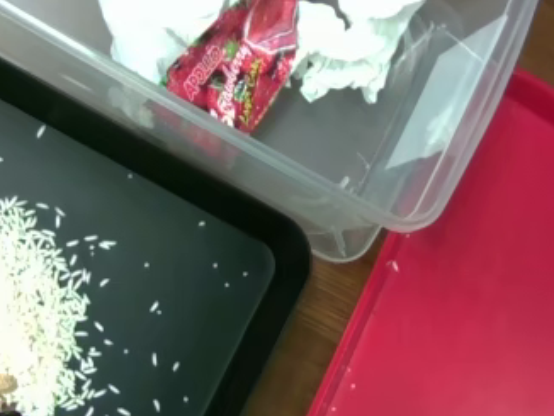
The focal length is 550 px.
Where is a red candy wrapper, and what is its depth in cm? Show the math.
Location: (228, 75)
Opposite edges: (230, 6), (293, 64)
Span in pixels = sqrt((293 - 230)^2 + (64 - 6)^2) = 86 px
Real span ≈ 4.5 cm
Distance = focal length * real span / span in pixels = 550 * 4.5 / 86 = 28.8 cm
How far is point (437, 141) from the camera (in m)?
0.26
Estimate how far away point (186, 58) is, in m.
0.29
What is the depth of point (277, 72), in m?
0.31
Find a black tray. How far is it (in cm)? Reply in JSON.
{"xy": [209, 255], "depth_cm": 30.9}
